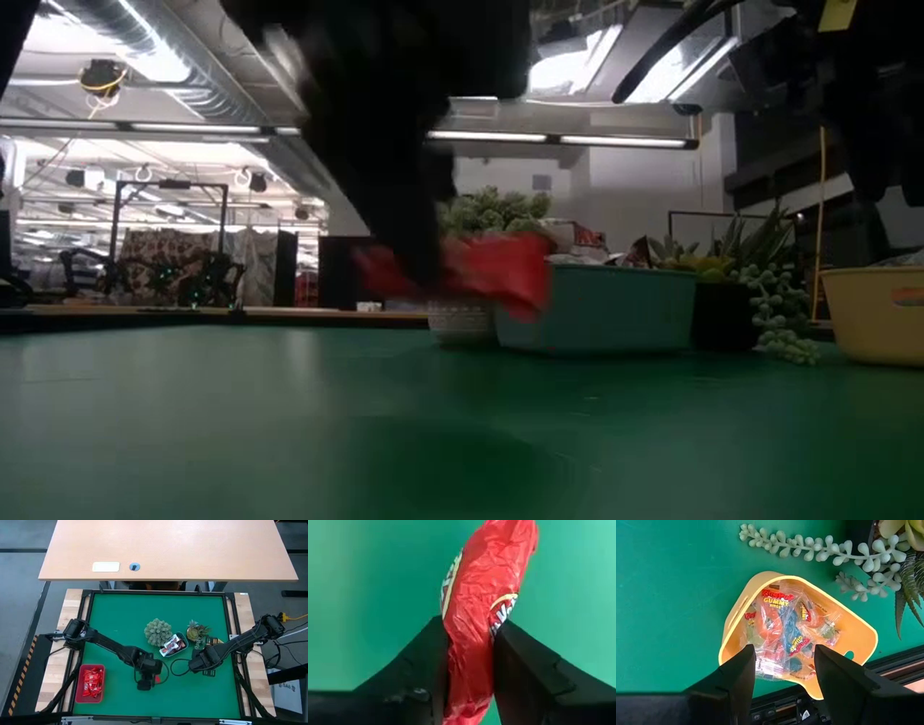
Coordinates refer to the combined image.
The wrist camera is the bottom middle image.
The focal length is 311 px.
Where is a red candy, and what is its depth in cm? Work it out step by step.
Location: (478, 603)
Opposite edges: (441, 605), (501, 623)
Apparent size = √((501 - 441)² + (623 - 605)²) = 63 px
Physical size ≈ 1.9 cm
Depth = focal length · physical size / apparent size = 311 · 1.9 / 63 = 9.4 cm
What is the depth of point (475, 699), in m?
0.089
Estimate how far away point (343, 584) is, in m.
0.142
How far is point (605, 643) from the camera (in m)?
0.165
